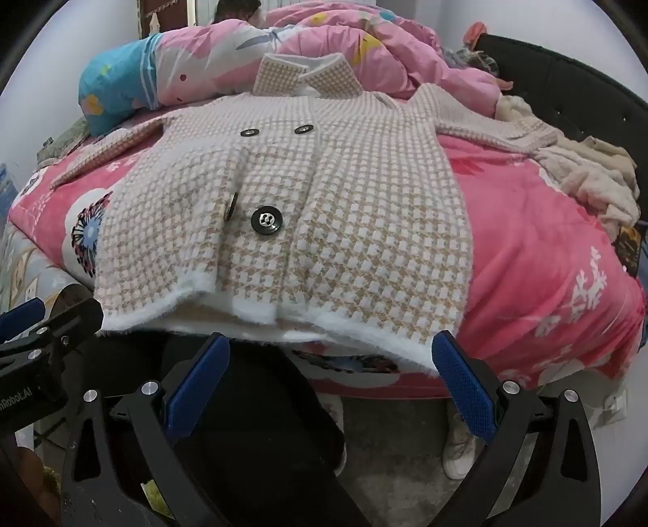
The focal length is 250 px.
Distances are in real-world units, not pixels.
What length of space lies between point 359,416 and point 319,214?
1.796 feet

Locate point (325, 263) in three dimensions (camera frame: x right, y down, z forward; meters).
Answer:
(-0.004, -0.003, 0.198)

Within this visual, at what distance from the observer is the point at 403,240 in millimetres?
202

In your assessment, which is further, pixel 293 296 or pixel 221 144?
pixel 221 144

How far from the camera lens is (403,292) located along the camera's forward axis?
0.626 feet

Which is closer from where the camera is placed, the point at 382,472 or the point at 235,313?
the point at 235,313

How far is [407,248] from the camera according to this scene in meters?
0.199

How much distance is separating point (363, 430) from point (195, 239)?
1.920 feet

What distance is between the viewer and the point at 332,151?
276 millimetres

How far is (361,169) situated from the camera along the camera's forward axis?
10.02 inches

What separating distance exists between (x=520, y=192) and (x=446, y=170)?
14.8cm

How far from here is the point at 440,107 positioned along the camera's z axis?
14.68 inches

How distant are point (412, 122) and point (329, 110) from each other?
0.481 ft

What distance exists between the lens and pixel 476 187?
0.268 metres

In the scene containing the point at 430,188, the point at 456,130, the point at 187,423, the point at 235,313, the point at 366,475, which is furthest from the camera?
the point at 366,475

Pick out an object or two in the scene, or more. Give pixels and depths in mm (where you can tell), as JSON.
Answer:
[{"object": "beige-and-white houndstooth coat", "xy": [324, 211], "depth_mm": 208}, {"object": "white shoe", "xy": [458, 450]}, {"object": "pink bedspread", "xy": [527, 251], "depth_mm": 203}, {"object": "black headboard", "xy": [567, 89]}]

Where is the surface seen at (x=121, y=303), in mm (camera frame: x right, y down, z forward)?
(-213, 37, 184)

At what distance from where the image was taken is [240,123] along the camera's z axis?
0.328 metres
